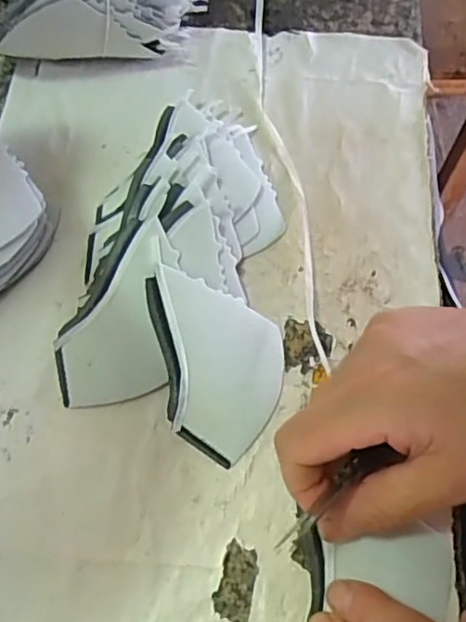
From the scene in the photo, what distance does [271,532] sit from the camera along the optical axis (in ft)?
0.866

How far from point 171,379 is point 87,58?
22.4 centimetres

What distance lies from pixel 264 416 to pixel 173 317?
64mm

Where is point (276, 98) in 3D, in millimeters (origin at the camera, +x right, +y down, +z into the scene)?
(26, -129, 379)

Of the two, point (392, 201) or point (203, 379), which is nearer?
point (203, 379)

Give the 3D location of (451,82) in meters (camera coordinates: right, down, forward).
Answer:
(0.262, -0.274, 0.759)

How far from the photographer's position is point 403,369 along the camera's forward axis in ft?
0.726

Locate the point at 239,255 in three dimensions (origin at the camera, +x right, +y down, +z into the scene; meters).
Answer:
(0.003, -0.029, 0.321)

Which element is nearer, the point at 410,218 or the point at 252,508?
the point at 252,508

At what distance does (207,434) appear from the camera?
27.9 cm

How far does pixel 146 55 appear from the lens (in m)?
0.383

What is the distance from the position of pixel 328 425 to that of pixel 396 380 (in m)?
0.031

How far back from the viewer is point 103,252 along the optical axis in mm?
318

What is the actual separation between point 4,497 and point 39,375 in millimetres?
59

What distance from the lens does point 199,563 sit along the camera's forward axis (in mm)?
258

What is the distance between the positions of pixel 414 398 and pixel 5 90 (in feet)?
1.021

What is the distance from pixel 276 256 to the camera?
329 millimetres

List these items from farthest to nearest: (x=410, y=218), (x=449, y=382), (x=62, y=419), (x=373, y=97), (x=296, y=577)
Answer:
(x=373, y=97)
(x=410, y=218)
(x=62, y=419)
(x=296, y=577)
(x=449, y=382)

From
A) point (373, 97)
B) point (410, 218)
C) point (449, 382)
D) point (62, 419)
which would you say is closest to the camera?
point (449, 382)

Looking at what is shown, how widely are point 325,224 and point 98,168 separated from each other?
5.26 inches

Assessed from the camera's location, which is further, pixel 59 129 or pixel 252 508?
pixel 59 129

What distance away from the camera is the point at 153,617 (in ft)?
0.810

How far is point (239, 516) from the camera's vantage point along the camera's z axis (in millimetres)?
267
